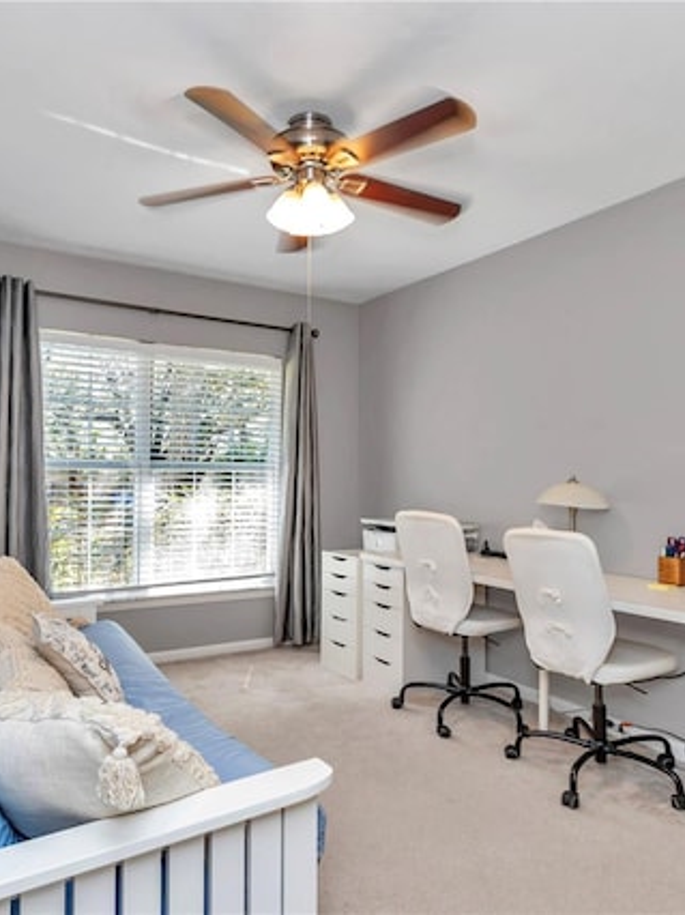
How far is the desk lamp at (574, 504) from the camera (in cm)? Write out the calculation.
Edges: (538, 500), (610, 505)
Actual size: about 32.8 cm
Apparent size = sqrt((610 - 538)^2 + (505 - 500)^2) = 72 px
Focal length: about 670 px
Distance = focal length * actual size / apparent size = 670 * 32.8 / 72 = 305.2 cm
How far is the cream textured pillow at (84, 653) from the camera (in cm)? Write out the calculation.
Edges: (36, 614), (115, 702)
Actual size: about 30.2 cm
Apparent size = sqrt((115 - 36)^2 + (702 - 614)^2) = 118 px
Distance = focal length * actual size / apparent size = 670 * 30.2 / 118 = 171.5 cm
